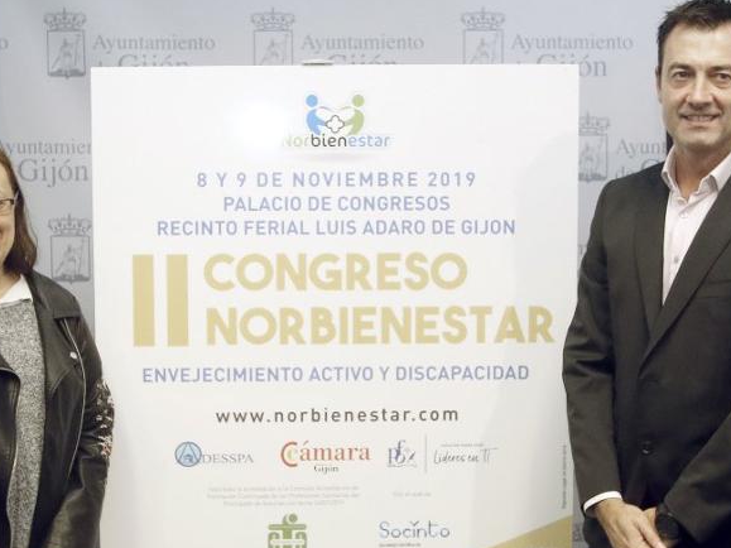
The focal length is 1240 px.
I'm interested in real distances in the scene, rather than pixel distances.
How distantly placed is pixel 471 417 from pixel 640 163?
107 centimetres

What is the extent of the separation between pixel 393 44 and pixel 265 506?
1.37 m

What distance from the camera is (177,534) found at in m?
2.70

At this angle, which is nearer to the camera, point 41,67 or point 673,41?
point 673,41

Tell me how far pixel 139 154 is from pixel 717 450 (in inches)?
52.2

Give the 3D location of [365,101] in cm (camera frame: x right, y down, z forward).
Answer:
(0, -37, 266)

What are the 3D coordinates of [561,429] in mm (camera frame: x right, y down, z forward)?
(429, 343, 2731)

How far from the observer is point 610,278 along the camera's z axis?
2.54 meters

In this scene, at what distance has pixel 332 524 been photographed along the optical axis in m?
2.71

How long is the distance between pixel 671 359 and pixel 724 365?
99 mm

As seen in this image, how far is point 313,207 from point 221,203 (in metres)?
0.20

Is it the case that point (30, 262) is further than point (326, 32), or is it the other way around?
point (326, 32)

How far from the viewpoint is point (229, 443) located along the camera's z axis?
268cm

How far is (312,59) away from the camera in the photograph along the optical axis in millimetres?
3364

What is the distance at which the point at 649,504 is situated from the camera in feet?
8.20

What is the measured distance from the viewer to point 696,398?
2.41 m

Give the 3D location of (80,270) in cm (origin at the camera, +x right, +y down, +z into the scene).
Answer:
(-79, -1, 340)

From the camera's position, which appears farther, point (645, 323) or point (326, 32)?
point (326, 32)

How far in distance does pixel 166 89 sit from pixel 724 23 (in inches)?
45.2

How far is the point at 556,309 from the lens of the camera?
2.71m

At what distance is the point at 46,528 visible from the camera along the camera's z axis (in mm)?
2432
